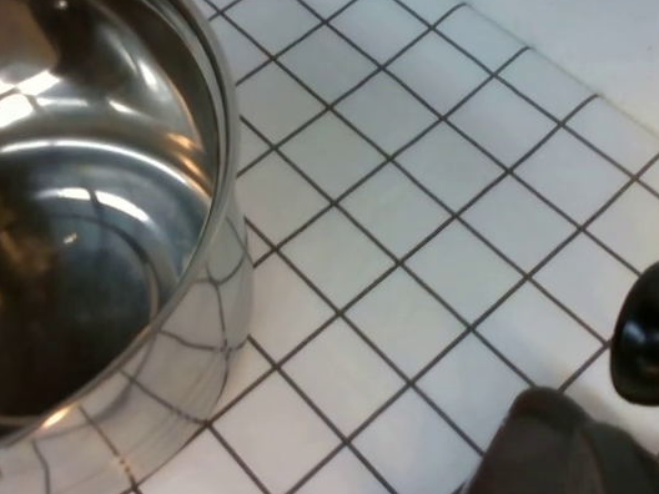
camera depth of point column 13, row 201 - 0.398 m.
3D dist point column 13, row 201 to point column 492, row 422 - 0.264 m.
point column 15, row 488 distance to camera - 0.251 m.
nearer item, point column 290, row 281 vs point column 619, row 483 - Point column 619, row 483.
